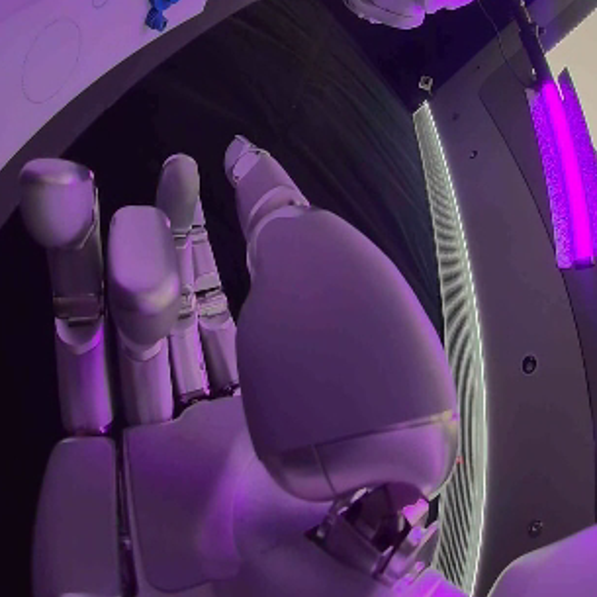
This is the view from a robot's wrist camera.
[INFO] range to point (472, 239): 147 centimetres.
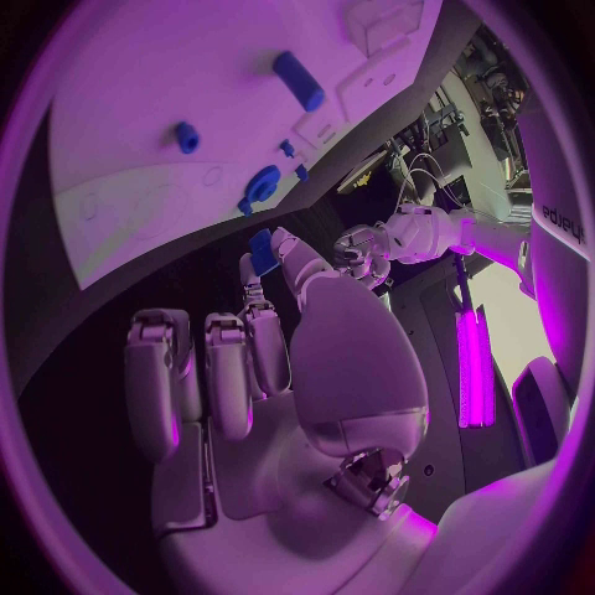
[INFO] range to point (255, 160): 17 centimetres.
